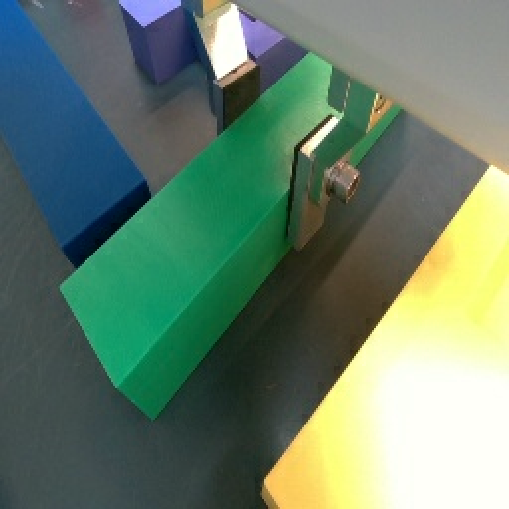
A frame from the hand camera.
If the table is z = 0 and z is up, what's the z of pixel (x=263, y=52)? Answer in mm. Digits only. 30
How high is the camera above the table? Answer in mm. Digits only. 129
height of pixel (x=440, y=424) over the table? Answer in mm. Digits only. 54
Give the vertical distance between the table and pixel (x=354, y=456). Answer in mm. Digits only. 54
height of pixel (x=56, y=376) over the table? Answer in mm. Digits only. 0
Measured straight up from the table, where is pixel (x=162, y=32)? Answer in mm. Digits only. 23
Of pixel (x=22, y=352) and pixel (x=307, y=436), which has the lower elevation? pixel (x=22, y=352)
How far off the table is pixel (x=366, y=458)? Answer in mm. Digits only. 54
